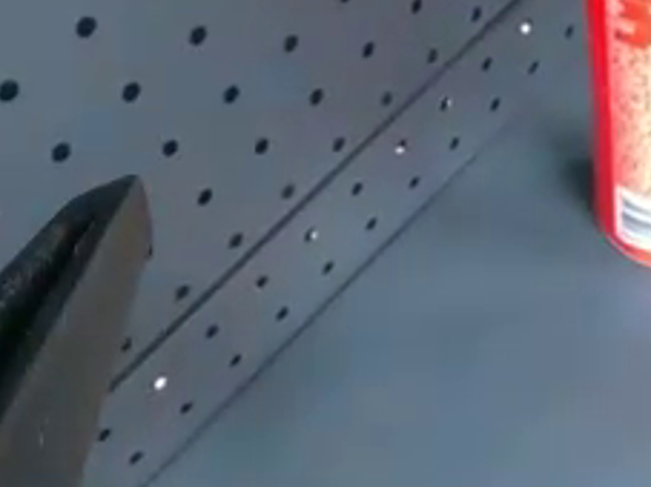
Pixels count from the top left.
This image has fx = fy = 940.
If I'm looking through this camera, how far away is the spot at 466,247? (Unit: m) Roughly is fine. 0.34 m
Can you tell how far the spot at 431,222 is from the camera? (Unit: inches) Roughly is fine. 14 in
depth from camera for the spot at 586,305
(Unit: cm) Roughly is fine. 32 cm
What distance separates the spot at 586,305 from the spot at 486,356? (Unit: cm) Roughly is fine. 4 cm
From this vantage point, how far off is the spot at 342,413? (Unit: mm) 314 mm
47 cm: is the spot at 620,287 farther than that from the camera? no
